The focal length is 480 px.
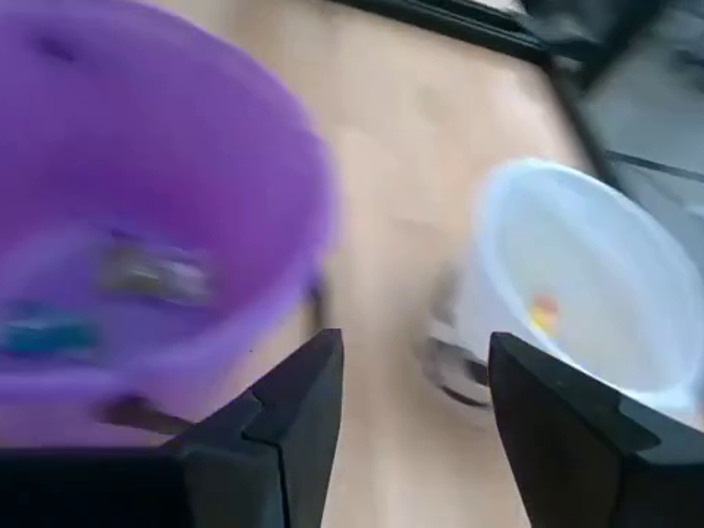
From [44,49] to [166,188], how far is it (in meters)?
0.085

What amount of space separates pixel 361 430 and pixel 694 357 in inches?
7.27

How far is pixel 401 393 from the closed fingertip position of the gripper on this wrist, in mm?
200

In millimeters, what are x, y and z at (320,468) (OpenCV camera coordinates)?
(-6, 37, 86)

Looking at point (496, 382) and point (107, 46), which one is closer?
point (496, 382)

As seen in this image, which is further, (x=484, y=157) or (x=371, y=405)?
(x=484, y=157)

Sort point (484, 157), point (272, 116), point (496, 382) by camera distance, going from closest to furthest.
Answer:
point (496, 382)
point (272, 116)
point (484, 157)

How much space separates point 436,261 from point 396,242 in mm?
35

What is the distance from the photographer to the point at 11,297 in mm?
248

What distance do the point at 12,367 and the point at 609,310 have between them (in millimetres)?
340

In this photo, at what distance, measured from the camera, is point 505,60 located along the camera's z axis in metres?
0.599

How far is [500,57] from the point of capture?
0.598 metres

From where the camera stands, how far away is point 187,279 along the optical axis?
27.9cm

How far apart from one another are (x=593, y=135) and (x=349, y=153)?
31.3 centimetres

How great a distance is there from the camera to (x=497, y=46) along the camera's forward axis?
23.65 inches

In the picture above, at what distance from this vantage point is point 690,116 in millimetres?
2961

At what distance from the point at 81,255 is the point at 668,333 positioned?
33.6 centimetres

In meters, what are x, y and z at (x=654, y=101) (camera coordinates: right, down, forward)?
(1.920, -1.027, 2.912)

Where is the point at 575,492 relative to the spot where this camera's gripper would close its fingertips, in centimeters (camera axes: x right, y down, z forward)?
(1.8, 1.4, -4.1)

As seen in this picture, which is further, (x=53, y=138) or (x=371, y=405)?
(x=371, y=405)

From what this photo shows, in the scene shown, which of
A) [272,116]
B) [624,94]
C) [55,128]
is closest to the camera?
[272,116]

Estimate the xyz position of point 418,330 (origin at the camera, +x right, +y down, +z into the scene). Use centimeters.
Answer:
(4.6, 4.5, 32.1)

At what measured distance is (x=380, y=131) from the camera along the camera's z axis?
434 millimetres

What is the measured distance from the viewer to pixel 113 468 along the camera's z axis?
3.5 centimetres

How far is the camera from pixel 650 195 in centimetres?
224.2

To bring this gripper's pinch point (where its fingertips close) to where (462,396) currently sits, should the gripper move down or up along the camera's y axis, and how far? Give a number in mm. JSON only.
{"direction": "down", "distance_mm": 60}

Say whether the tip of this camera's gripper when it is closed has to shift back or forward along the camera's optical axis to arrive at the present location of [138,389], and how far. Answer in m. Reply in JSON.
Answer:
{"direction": "forward", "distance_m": 0.027}
